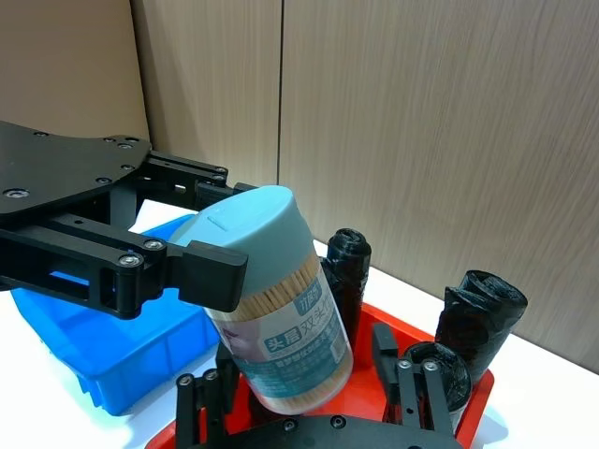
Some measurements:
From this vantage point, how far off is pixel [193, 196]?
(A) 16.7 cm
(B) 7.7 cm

A

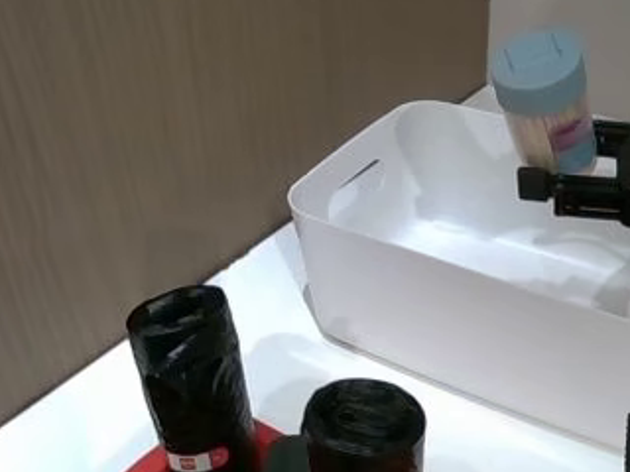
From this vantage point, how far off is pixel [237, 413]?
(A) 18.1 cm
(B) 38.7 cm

B

